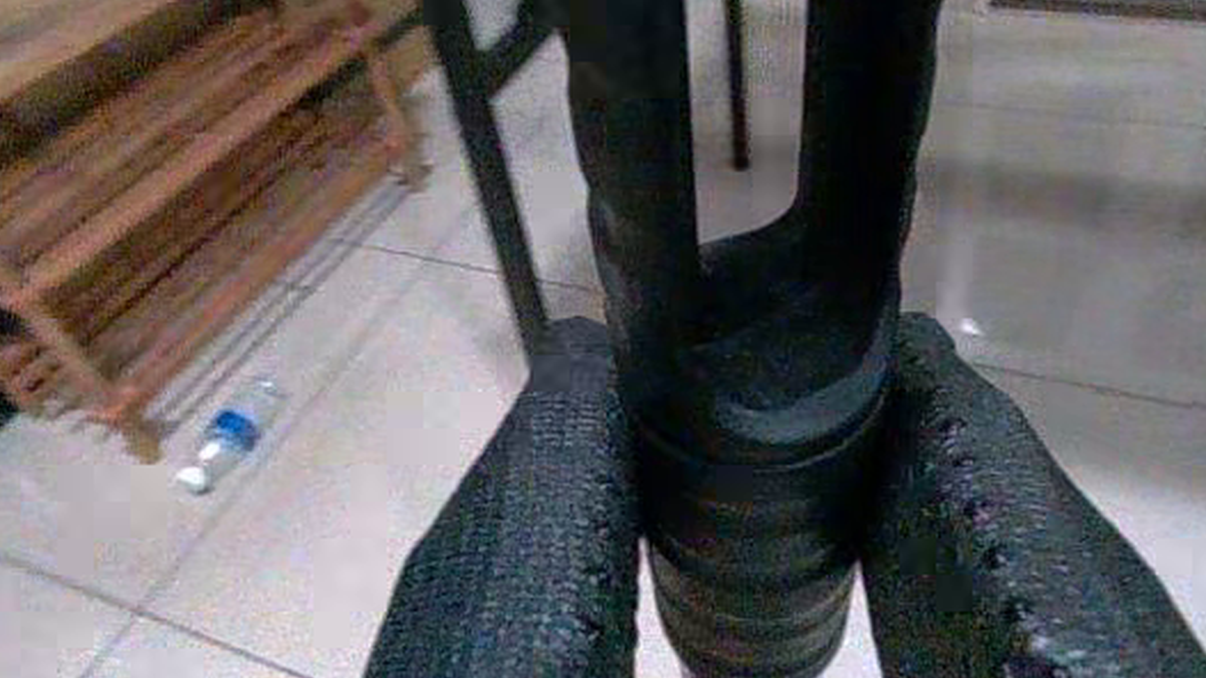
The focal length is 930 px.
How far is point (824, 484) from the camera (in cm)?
7.8
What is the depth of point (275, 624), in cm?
88.1
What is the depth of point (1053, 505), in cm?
6.6
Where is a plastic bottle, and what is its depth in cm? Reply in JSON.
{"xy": [246, 418], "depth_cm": 103.7}
